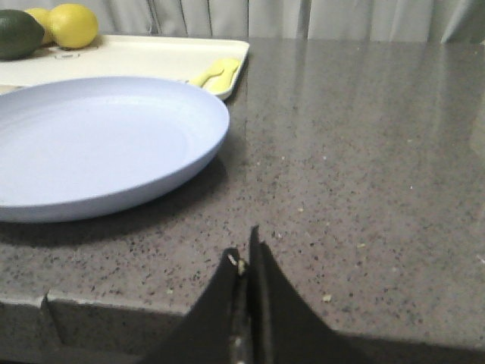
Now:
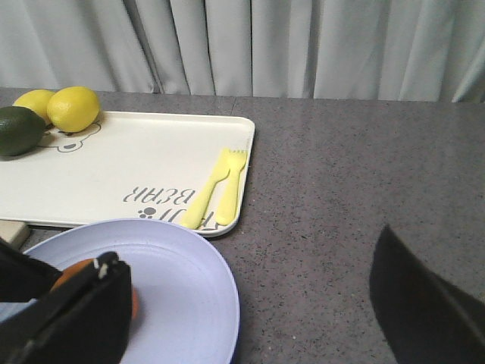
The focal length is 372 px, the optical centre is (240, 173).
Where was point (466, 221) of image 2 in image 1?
[453, 102]
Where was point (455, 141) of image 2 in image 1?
[442, 63]
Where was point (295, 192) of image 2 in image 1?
[288, 85]
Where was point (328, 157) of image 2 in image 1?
[320, 68]
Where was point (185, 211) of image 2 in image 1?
hidden
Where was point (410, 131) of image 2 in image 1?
[400, 57]
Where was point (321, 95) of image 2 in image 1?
[315, 36]
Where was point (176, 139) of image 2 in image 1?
[172, 55]
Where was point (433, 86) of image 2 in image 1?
[421, 27]
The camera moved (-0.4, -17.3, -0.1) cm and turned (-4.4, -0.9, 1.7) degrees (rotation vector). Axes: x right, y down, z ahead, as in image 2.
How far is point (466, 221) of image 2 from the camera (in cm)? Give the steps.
Match in image 1: (453, 102)
Lens distortion: small
Corrected for the turn = (453, 102) rotated by (4.4, 0.9, -1.7) degrees = (462, 64)
Shift in y = 64 − 221 = -157 px
Pixels from centre = 64 − 173 = -109 px
Depth = (focal length × move down − pixels from centre × move ahead) / shift = (372 × (-17.3) − (-109) × (-0.1)) / (-157) = (-6435.6 − 10.9) / (-157) = -6446.5 / (-157) = 41.1 cm
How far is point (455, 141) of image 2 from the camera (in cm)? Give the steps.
Match in image 1: (442, 63)
Lens distortion: small
Corrected for the turn = (442, 63) rotated by (4.4, 0.9, -1.7) degrees = (451, 24)
Shift in y = 24 − 141 = -117 px
Pixels from centre = 24 − 173 = -149 px
Depth = (focal length × move down − pixels from centre × move ahead) / shift = (372 × (-17.3) − (-149) × (-0.1)) / (-117) = (-6435.6 − 14.9) / (-117) = -6450.5 / (-117) = 55.1 cm
